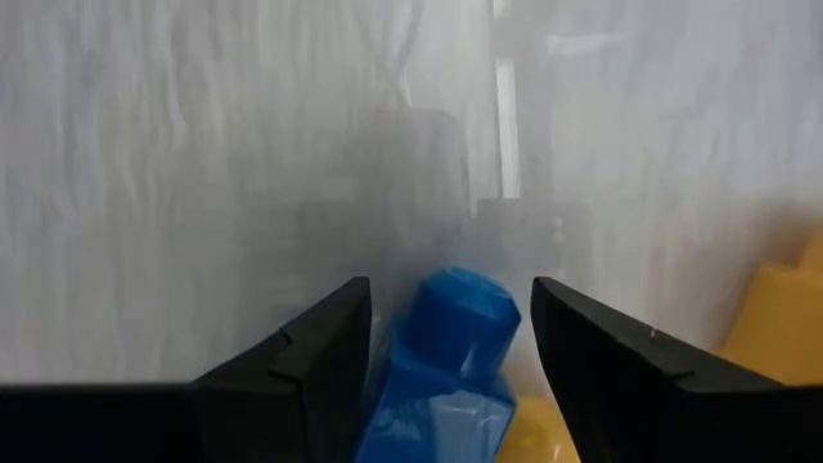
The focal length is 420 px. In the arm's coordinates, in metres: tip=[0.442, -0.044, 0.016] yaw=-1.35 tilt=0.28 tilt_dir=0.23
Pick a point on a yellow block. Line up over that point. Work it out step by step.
Yellow block: pixel (786, 309)
Going straight down, the gripper lands at: (450, 299)
Error right in the picture ≈ 0.090 m
Error up in the picture ≈ -0.003 m
Picture right, in the arm's axes = (cos(yaw), sin(yaw)) = (cos(-1.35), sin(-1.35)) = (0.219, -0.976)
Picture up, in the arm's axes = (-sin(yaw), cos(yaw)) = (0.976, 0.219)
Move = error right · picture right + error up · picture up = 0.090 · (0.219, -0.976) + (-0.003) · (0.976, 0.219) = (0.017, -0.088) m
Target = tip + move = (0.442, -0.044) + (0.017, -0.088) = (0.459, -0.132) m
Length of the move = √(0.017² + (-0.088)²) = 0.090 m
Lined up to begin with (within 0.02 m)? 0.090 ≥ 0.02, so no
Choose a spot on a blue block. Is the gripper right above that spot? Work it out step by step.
Blue block: pixel (453, 341)
Going straight down, the gripper lands at: (450, 299)
Error right in the picture ≈ -0.001 m
Error up in the picture ≈ -0.007 m
Picture right, in the arm's axes = (cos(yaw), sin(yaw)) = (cos(-1.35), sin(-1.35)) = (0.219, -0.976)
Picture up, in the arm's axes = (-sin(yaw), cos(yaw)) = (0.976, 0.219)
Move = error right · picture right + error up · picture up = -0.001 · (0.219, -0.976) + (-0.007) · (0.976, 0.219) = (-0.007, -0.001) m
Target = tip + move = (0.442, -0.044) + (-0.007, -0.001) = (0.435, -0.045) m
Length of the move = √((-0.007)² + (-0.001)²) = 0.007 m
Lined up (within 0.02 m)? 0.007 < 0.02, so yes
